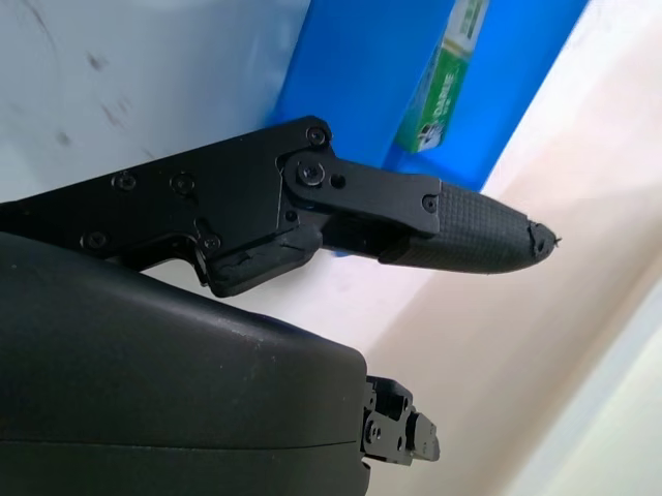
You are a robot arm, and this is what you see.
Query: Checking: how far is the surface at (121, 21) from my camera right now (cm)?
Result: 13.6 centimetres.
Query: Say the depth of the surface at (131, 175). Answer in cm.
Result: 6.8 centimetres.
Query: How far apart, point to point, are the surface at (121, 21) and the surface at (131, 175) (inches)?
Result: 4.0 inches.
